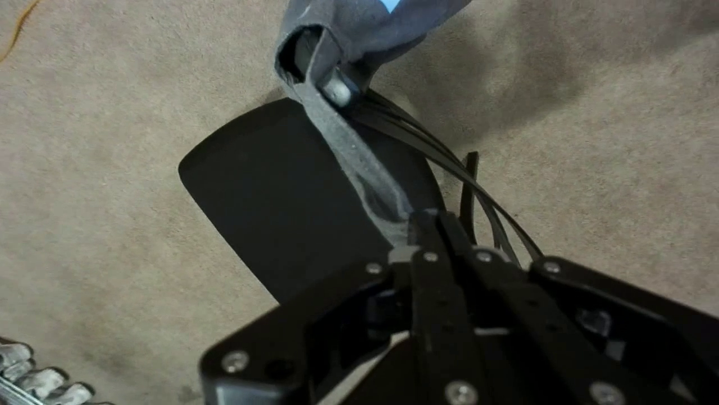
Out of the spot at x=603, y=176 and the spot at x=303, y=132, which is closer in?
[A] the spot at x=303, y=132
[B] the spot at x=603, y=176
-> [A]
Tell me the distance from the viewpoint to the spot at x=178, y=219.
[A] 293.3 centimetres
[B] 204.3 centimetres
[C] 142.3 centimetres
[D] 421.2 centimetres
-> [C]
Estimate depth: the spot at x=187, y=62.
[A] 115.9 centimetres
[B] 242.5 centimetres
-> [A]
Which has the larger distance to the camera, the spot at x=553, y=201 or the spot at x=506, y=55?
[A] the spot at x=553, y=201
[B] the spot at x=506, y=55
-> [A]
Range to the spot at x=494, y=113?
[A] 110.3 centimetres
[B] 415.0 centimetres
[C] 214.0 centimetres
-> [A]
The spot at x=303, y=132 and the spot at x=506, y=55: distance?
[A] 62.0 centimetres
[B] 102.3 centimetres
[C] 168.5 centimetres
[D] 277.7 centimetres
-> [A]
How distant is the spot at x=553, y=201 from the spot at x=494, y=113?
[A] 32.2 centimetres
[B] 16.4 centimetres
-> [A]
